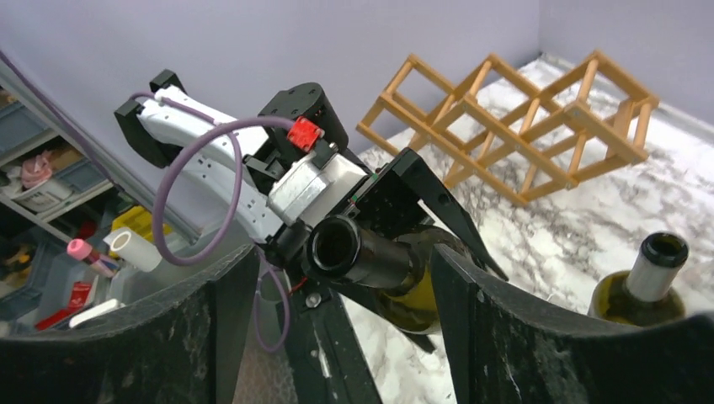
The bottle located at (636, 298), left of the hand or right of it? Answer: Right.
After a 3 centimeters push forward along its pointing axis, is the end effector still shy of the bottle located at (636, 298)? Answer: Yes.
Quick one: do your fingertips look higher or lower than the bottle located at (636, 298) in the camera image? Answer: Higher.
